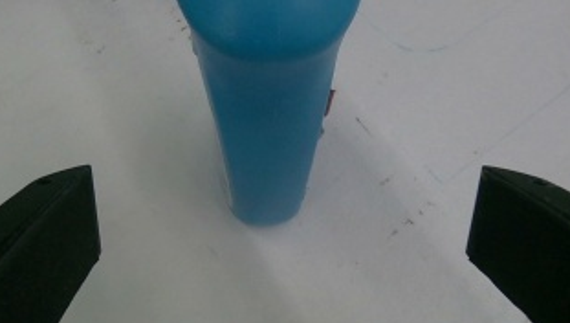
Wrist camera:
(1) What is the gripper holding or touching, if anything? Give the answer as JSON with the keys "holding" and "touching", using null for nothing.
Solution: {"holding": null, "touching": null}
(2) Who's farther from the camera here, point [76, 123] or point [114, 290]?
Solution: point [76, 123]
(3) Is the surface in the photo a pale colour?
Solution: Yes, the surface is whitish grey.
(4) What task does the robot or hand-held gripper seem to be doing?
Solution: It seems to be lining up its open jaws around a blue, bottle-like object, probably to grasp it.
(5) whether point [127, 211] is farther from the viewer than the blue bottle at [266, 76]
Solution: Yes
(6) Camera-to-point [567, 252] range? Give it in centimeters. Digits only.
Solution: 7.6
